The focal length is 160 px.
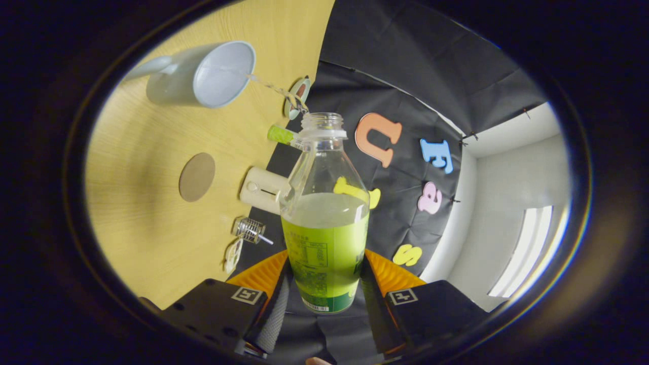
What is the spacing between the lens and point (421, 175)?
3.193 ft

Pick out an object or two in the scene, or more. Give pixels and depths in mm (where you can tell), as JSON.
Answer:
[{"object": "clear plastic green-labelled bottle", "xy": [325, 218]}, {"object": "cream rounded box", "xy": [263, 190], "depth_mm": 542}]

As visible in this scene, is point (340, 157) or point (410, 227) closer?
point (340, 157)

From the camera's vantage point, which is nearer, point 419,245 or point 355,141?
point 355,141

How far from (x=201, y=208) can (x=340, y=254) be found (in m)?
0.423

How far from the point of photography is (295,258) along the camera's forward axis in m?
0.100

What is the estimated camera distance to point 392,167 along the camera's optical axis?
926 millimetres

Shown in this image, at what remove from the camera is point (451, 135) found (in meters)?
1.038

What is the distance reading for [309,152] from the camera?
100mm

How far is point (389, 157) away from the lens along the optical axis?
91.6cm

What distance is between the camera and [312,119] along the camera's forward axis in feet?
0.322

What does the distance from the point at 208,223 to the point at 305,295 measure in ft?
1.478

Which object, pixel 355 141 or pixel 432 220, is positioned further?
pixel 432 220

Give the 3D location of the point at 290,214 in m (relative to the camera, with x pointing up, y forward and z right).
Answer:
(-0.019, 0.093, -0.023)

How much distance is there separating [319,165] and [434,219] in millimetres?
1264

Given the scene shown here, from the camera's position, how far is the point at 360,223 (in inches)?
3.78

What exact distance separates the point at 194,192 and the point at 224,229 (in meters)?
0.336

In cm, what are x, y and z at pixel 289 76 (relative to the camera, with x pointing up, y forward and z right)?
(46.5, 45.9, -14.8)
